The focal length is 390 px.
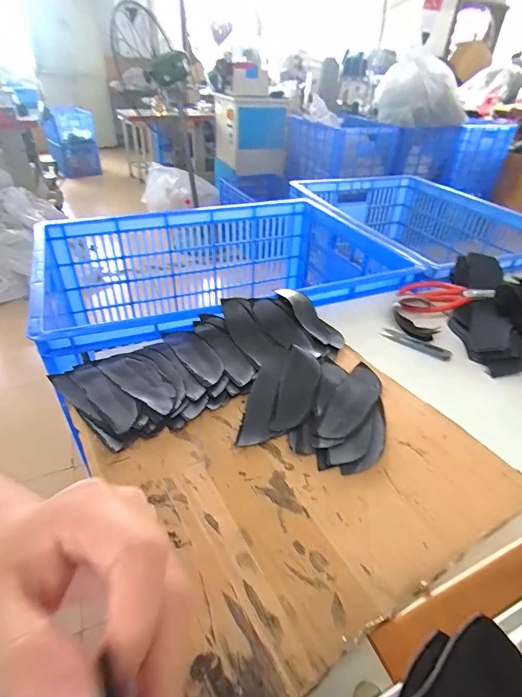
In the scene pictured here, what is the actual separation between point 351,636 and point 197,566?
12.2 cm

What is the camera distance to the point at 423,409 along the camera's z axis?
1.490ft

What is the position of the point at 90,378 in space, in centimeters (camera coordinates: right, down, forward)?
(-20.7, 3.6, 46.5)

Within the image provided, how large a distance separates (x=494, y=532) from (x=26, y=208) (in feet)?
8.903

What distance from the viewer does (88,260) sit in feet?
3.011

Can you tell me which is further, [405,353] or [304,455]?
[405,353]

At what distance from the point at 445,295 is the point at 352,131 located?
2239 millimetres

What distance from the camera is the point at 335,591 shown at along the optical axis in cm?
29.1

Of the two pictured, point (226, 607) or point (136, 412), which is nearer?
point (226, 607)

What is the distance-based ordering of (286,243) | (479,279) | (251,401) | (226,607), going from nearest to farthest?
(226,607), (251,401), (479,279), (286,243)

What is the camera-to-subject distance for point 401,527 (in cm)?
33.2

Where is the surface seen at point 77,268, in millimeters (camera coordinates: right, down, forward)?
(-434, -188, 914)

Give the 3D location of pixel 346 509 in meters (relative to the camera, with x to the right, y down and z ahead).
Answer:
(0.076, 0.144, 0.344)

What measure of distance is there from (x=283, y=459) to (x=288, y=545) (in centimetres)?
8.6

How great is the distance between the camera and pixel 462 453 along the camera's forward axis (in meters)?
0.397

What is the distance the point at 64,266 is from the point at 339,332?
67.2 cm

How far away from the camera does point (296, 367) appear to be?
48.1 cm

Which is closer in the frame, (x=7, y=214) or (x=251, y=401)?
(x=251, y=401)

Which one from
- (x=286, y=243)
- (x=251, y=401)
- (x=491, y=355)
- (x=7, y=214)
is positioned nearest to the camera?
(x=251, y=401)

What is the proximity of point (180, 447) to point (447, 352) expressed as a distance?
0.389 m

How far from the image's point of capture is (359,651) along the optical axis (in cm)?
26.2

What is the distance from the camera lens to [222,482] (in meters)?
0.367

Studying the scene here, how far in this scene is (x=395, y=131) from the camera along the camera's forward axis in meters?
2.469
